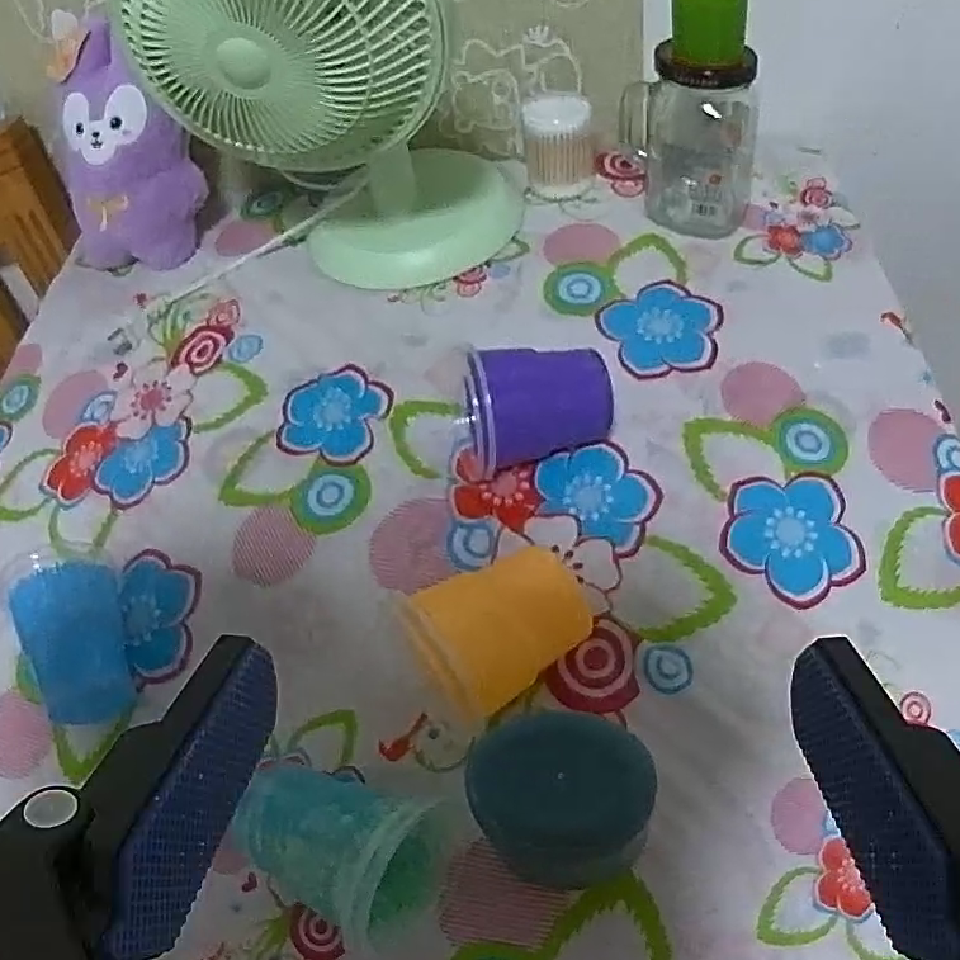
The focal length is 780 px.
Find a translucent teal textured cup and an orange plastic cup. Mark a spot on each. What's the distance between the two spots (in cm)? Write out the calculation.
Translucent teal textured cup: at (343, 849), depth ≈ 26.5 cm
Orange plastic cup: at (497, 629), depth ≈ 32.9 cm
Difference in the image plane ≈ 9.5 cm
Depth difference = 32.9 - 26.5 = 6.4 cm
Total distance = sqrt(difference in the image plane^2 + depth difference^2) = sqrt(9.5^2 + 6.4^2) = 11.5 cm
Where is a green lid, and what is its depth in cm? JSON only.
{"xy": [709, 25], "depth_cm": 45.2}
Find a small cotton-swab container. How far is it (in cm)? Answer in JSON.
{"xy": [558, 147], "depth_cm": 58.2}
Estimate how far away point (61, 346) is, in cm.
57.0
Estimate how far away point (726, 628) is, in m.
0.379
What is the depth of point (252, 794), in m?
0.294
